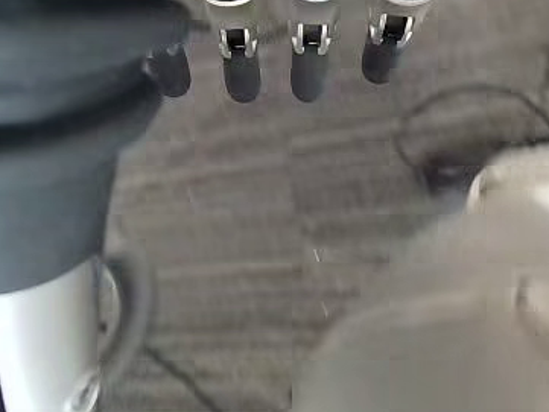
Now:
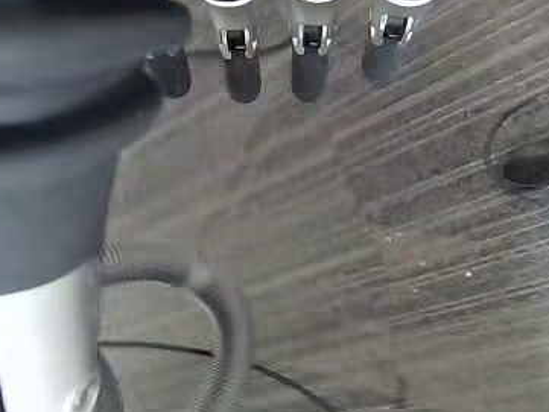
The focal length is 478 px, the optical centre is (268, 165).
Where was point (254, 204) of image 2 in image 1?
[193, 189]
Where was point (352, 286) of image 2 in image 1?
[268, 292]
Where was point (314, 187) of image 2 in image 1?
[256, 187]
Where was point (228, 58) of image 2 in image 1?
on the gripper
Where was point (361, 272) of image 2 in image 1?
[280, 281]
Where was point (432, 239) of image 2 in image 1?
[356, 263]
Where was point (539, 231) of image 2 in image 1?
hidden
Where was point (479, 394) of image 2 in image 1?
out of view
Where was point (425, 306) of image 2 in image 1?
[332, 326]
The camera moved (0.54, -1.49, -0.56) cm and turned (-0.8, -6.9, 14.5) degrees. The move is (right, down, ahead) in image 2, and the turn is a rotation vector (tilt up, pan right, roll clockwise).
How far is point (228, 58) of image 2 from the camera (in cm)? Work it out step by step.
Same point in image 1: it moves with the camera, so can't triangulate
Depth ~ 18.3 cm
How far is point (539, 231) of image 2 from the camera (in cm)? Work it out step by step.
Same point in image 1: hidden, so can't triangulate
Depth ~ 51.9 cm
